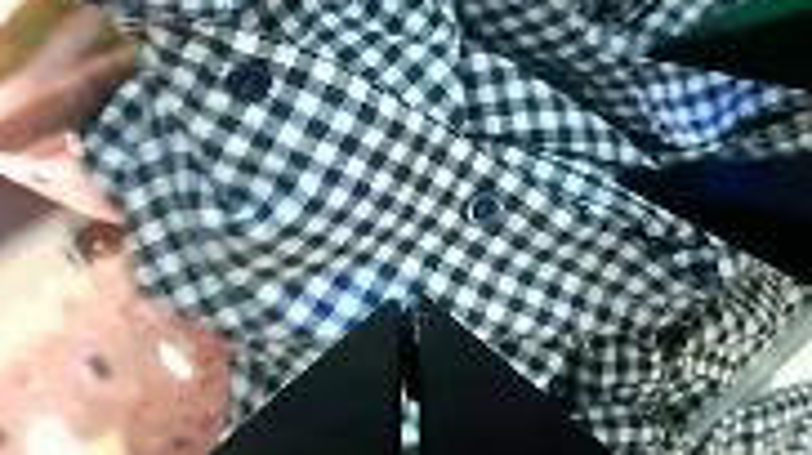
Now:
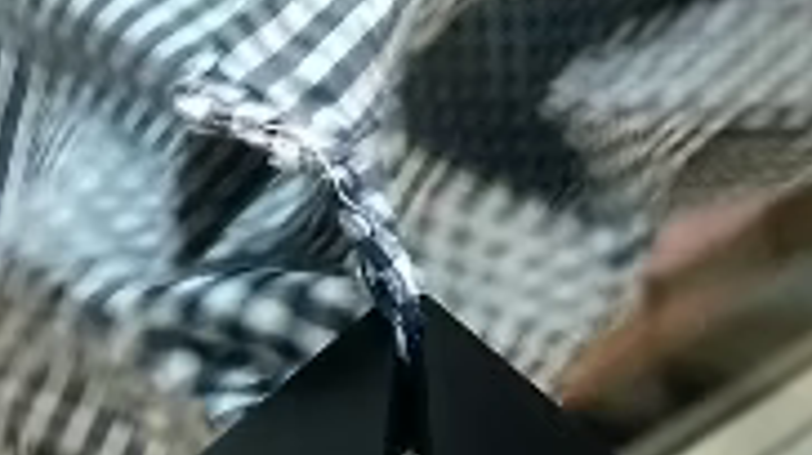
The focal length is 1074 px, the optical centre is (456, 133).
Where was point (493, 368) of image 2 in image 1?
on the gripper
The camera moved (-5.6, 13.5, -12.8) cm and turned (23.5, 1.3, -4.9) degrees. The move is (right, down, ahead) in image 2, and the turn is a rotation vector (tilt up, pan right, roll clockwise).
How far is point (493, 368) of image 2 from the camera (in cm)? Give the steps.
Same point in image 1: it moves with the camera, so can't triangulate
Depth ≈ 13.0 cm
